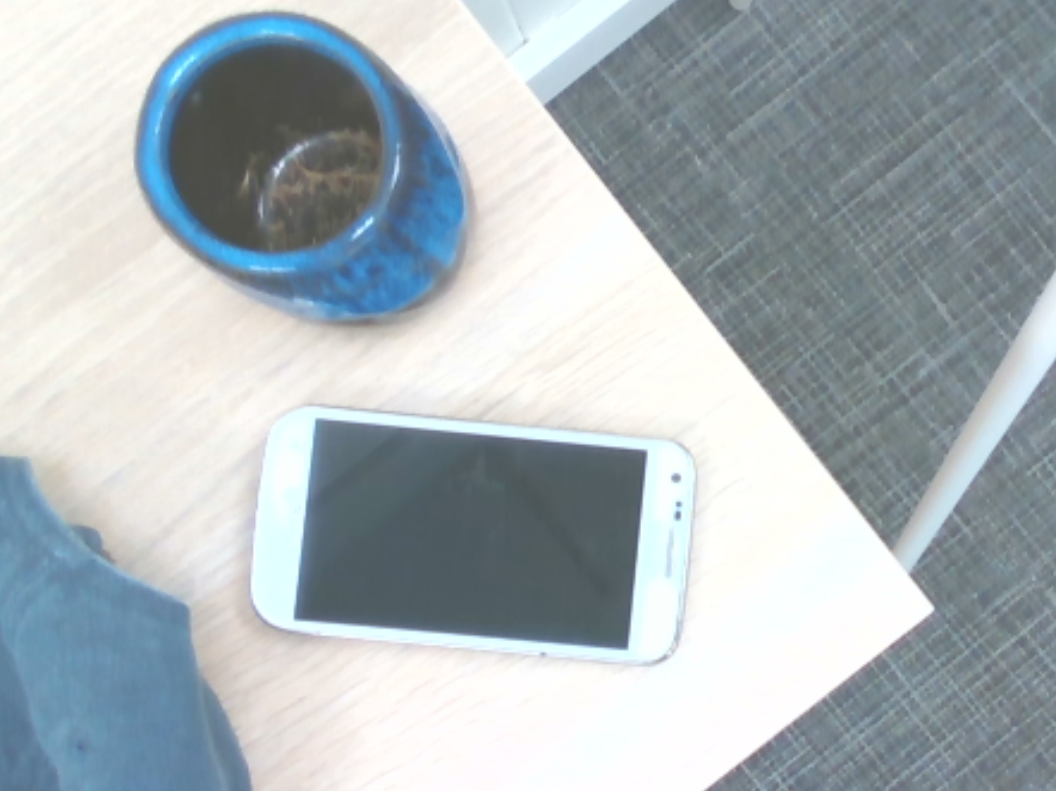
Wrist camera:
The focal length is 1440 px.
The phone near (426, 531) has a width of 6.7 cm.
